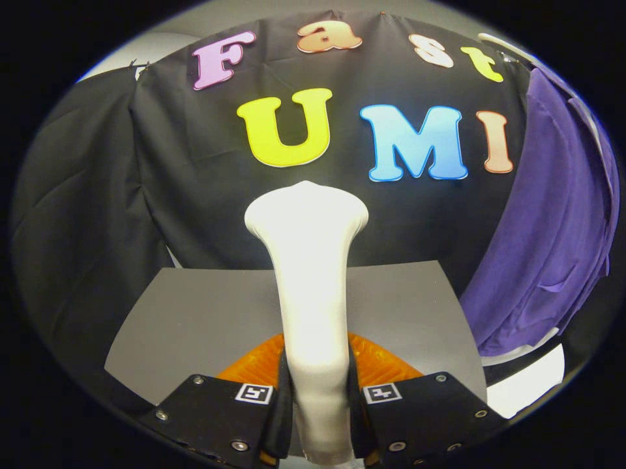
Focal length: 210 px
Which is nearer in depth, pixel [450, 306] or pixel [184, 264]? pixel [450, 306]
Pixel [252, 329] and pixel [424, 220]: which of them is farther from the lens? pixel [424, 220]
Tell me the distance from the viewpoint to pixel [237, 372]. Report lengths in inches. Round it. 3
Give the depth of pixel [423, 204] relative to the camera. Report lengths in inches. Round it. 26
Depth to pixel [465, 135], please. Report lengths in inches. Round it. 21
